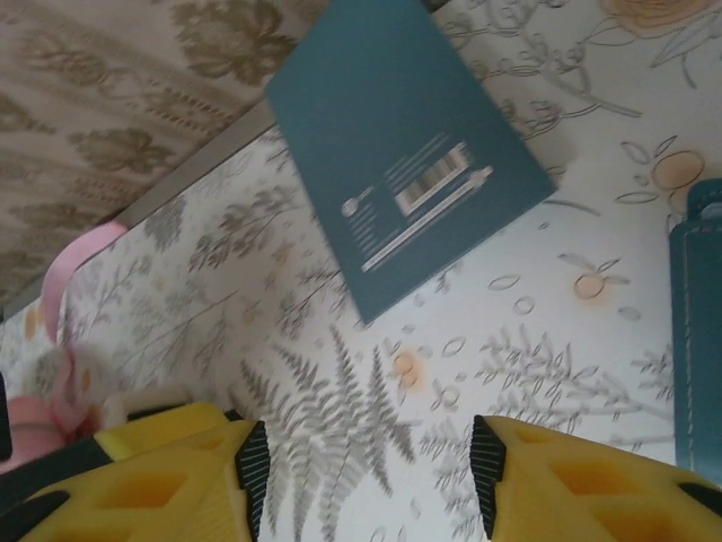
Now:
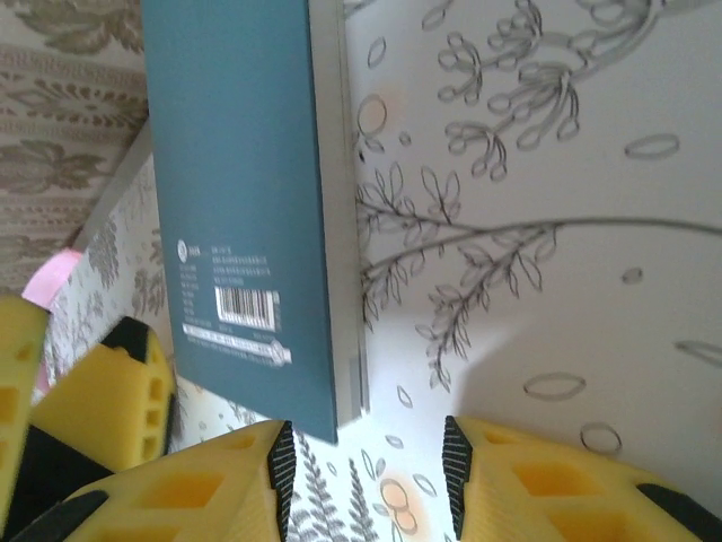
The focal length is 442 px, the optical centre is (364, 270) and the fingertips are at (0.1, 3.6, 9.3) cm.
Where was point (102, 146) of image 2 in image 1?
[179, 143]
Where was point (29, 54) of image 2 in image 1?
[173, 71]
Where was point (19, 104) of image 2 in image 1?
[144, 101]
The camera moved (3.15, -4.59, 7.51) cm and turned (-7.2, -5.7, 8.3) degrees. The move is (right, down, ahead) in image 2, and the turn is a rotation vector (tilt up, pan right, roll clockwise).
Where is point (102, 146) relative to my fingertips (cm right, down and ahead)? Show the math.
Match in image 1: (179, 143)
Lens distortion: small
Without the rotation = (179, 143) rotated by (7.2, 5.7, -8.3) degrees = (202, 112)
Disparity in x = 202 - 102 = 100 px
Pixels from centre = 202 - 364 = -162 px
Depth = (focal length · move right - pixels from centre · move ahead) / disparity = (442 · 3.15 - (-162) · 7.51) / 100 = (1392.3 - (-1216.62)) / 100 = 2608.92 / 100 = 26.1 cm
Right of the camera ≈ -15.7 cm
Down from the camera ≈ -7.4 cm
From the fingertips = (right, down, depth) - fingertips = (-15.7, -7.4, 26.1) - (0.1, 3.6, 9.3) = (-15.8, -11.0, 16.8) cm
Between the fingers? no
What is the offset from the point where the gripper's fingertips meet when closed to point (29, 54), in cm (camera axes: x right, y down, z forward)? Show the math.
Match in image 1: (173, 71)
Lens distortion: small
Without the rotation = (173, 71) rotated by (7.2, 5.7, -8.3) degrees = (182, 38)
Disparity in x = 182 - 29 = 153 px
Pixels from centre = 182 - 364 = -182 px
Depth = (focal length · move right - pixels from centre · move ahead) / disparity = (442 · 3.15 - (-182) · 7.51) / 153 = (1392.3 - (-1366.82)) / 153 = 2759.12 / 153 = 18.0 cm
Right of the camera ≈ -13.8 cm
Down from the camera ≈ -8.9 cm
From the fingertips = (right, down, depth) - fingertips = (-13.8, -8.9, 18.0) - (0.1, 3.6, 9.3) = (-13.9, -12.5, 8.7) cm
Between the fingers? no
